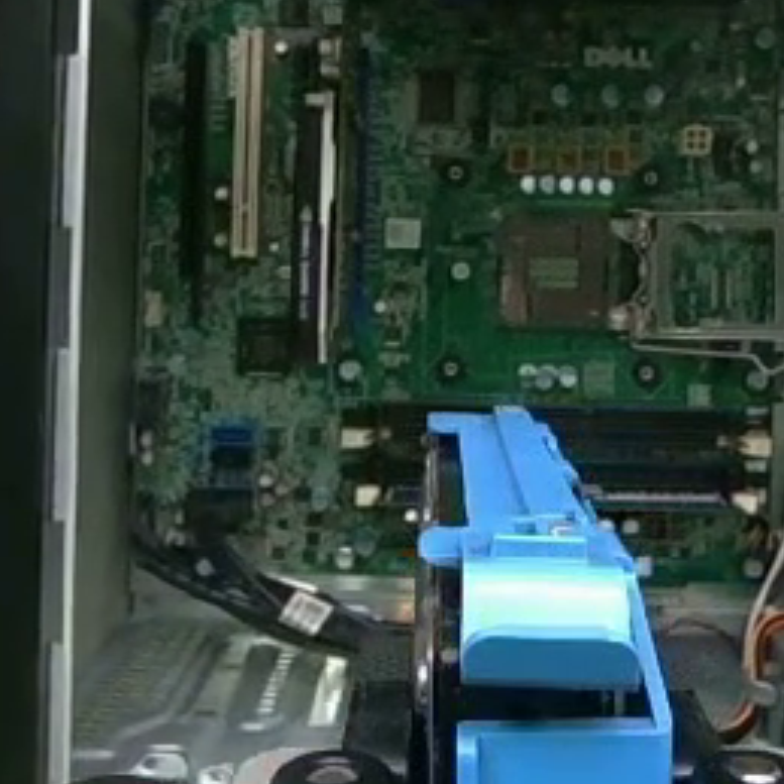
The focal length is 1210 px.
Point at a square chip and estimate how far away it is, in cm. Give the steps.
Pixel: (555, 261)
Edges: (500, 270), (609, 270)
Apparent size = 609 − 500 = 109 px
Actual size ≈ 4.1 cm
Depth = focal length × actual size ÷ apparent size = 1210 × 4.1 ÷ 109 = 45.5 cm
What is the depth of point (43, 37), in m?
0.304
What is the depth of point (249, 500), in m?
0.452
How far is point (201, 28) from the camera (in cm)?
46.2
